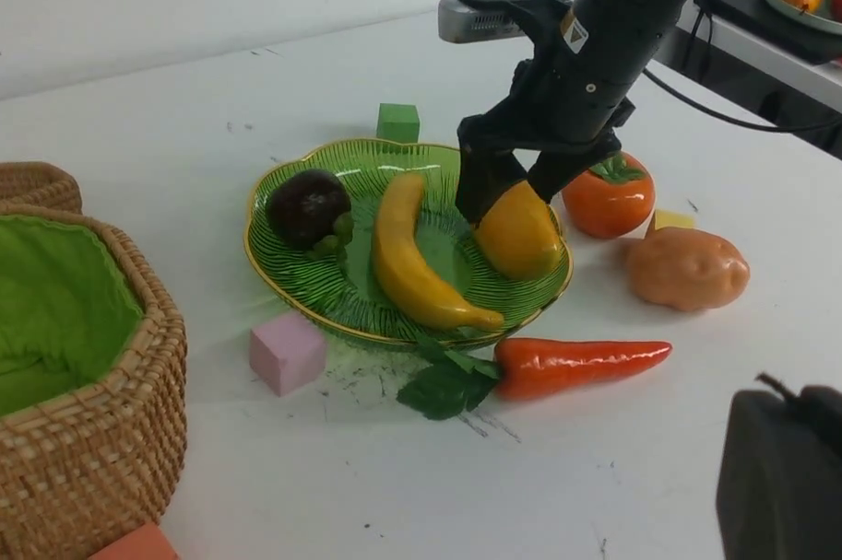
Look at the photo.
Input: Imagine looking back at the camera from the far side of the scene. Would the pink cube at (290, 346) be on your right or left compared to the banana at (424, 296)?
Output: right
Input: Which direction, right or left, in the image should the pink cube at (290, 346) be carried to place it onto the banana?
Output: right
